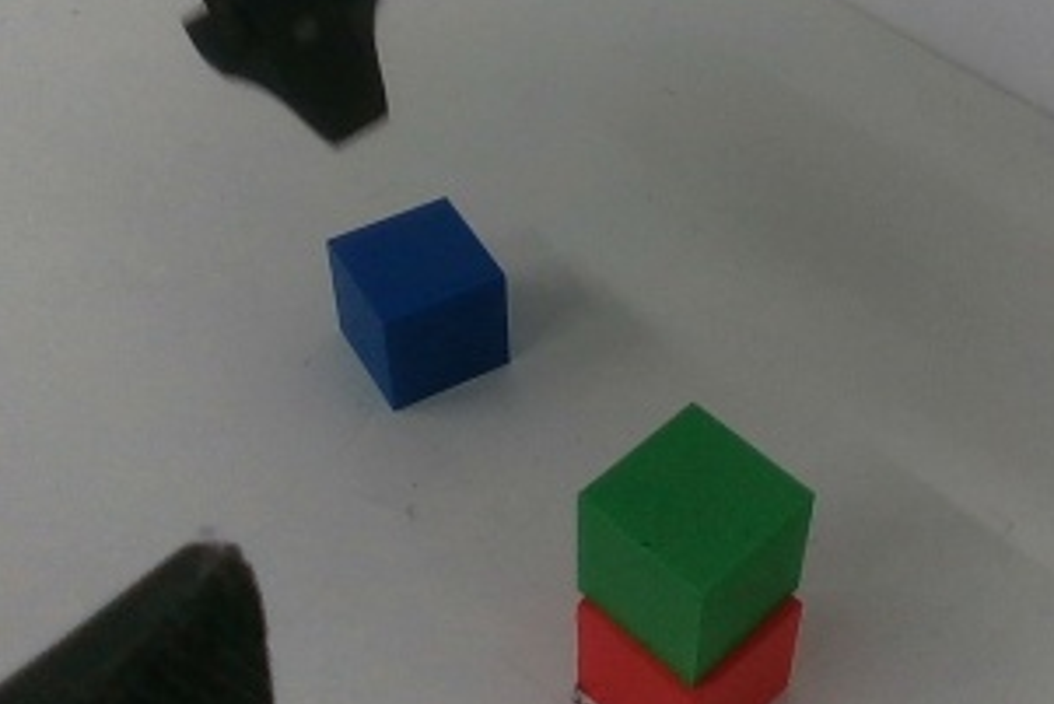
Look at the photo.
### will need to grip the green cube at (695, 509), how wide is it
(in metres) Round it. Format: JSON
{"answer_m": 0.07}

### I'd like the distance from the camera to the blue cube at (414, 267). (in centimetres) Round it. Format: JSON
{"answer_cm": 58}

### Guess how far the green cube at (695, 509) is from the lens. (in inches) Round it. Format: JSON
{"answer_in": 18}

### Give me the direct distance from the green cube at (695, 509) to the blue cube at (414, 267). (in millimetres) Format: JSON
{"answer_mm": 177}

